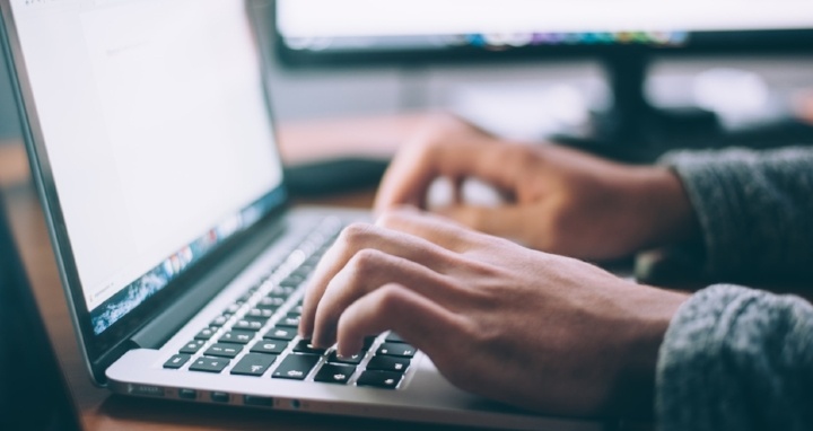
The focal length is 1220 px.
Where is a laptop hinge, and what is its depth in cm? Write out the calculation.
Location: (207, 287)
Endpoints: (134, 346), (283, 218)
Size in pixels = sqrt((283 - 134)^2 + (346 - 218)^2) = 196 px
Actual size ≈ 12.1 cm
Depth = focal length * actual size / size in pixels = 1220 * 12.1 / 196 = 75.3 cm
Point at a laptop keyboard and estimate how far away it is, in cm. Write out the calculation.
Location: (277, 336)
Endpoints: (204, 327), (414, 350)
Size in pixels = sqrt((414 - 204)^2 + (350 - 327)^2) = 211 px
Actual size ≈ 11.5 cm
Depth = focal length * actual size / size in pixels = 1220 * 11.5 / 211 = 66.5 cm
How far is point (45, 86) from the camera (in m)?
0.643
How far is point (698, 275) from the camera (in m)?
0.817
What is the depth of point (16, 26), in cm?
63.2
